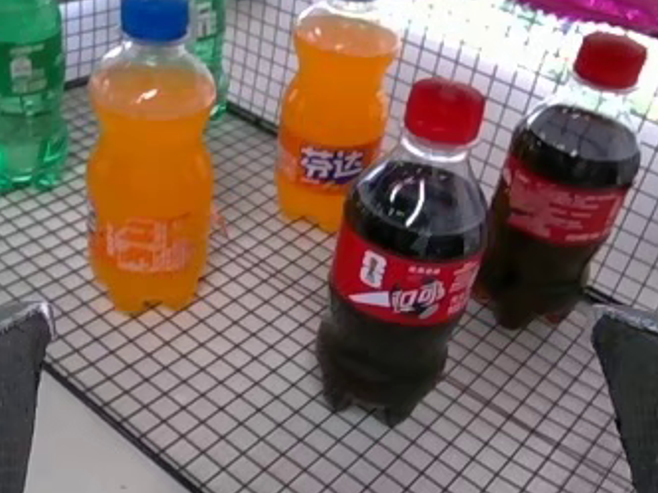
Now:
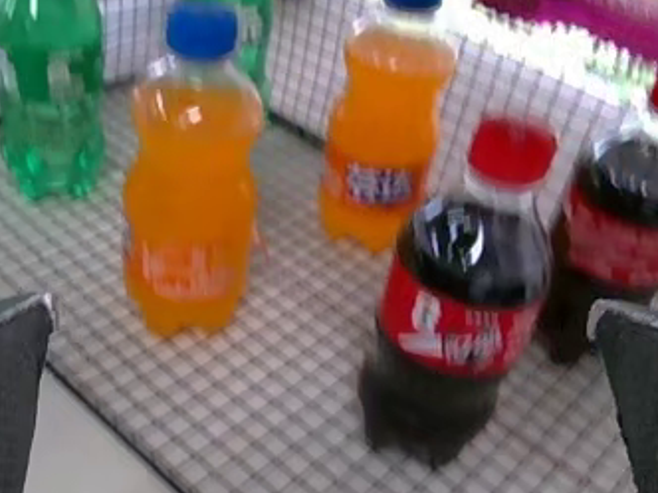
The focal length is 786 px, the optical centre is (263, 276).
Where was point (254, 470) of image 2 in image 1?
[224, 433]
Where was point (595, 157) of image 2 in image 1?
[528, 125]
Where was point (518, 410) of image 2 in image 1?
[471, 372]
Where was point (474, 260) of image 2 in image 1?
[415, 216]
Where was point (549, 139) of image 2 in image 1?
[478, 100]
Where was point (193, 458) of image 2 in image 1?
[164, 424]
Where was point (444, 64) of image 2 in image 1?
[388, 47]
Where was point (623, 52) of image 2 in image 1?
[529, 6]
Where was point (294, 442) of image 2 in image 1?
[261, 406]
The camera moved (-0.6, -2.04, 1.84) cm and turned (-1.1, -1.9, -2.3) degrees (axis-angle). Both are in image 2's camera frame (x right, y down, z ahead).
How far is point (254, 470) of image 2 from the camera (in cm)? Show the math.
In image 1: (224, 433)
Lens distortion: small
With the camera's turn undone = (224, 433) rotated by (1.1, 1.9, 2.3) degrees = (244, 416)
Parallax in y = 416 - 470 = -54 px
Pixels from centre = 416 - 276 = 140 px
Depth = (focal length * move down - pixels from centre * move ahead) / parallax = (786 * (-2.04) - 140 * 1.84) / (-54) = (-1603.44 - 257.6) / (-54) = -1861.04 / (-54) = 34.5 cm
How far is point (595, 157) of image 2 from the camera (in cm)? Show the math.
In image 1: (528, 125)
Lens distortion: small
With the camera's turn undone = (528, 125) rotated by (1.1, 1.9, 2.3) degrees = (565, 119)
Parallax in y = 119 - 157 = -38 px
Pixels from centre = 119 - 276 = -157 px
Depth = (focal length * move down - pixels from centre * move ahead) / parallax = (786 * (-2.04) - (-157) * 1.84) / (-38) = (-1603.44 - (-288.88)) / (-38) = -1314.56 / (-38) = 34.6 cm
